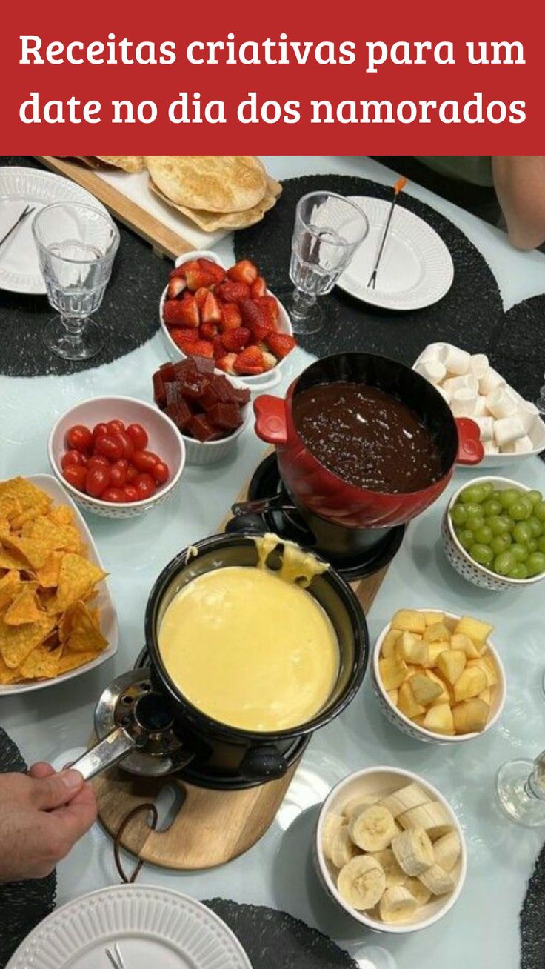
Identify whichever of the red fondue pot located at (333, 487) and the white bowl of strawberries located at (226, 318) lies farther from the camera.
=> It would be the white bowl of strawberries.
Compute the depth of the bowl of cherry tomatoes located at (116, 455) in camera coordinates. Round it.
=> Its depth is about 1.2 m.
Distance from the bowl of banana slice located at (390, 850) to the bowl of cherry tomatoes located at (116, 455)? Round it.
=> About 0.4 m.
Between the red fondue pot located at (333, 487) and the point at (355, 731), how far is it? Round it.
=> Around 0.2 m, point to point.
